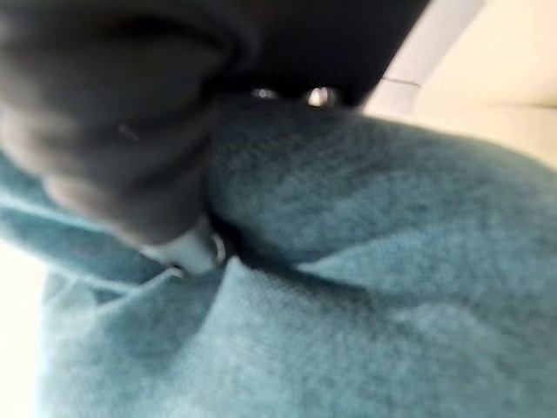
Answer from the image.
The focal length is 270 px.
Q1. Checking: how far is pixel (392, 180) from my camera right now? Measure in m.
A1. I'd say 0.069m.

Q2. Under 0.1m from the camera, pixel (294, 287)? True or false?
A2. true

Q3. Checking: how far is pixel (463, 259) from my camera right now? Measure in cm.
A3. 6.6cm, roughly.

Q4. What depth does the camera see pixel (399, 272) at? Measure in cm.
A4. That's 6.9cm.

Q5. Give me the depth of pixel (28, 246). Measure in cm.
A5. The depth is 8.9cm.

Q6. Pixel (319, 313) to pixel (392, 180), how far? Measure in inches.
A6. roughly 1.5in

